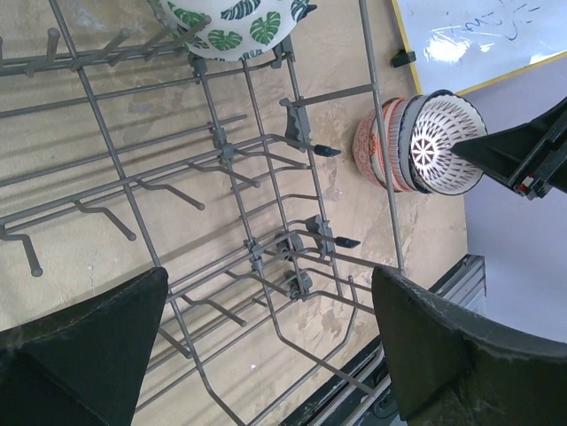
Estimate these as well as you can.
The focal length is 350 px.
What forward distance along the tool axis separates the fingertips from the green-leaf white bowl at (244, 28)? About 5.8 in
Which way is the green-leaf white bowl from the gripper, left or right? Left
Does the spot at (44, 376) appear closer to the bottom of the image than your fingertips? Yes
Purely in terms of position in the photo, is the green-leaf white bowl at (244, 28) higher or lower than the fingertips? Higher
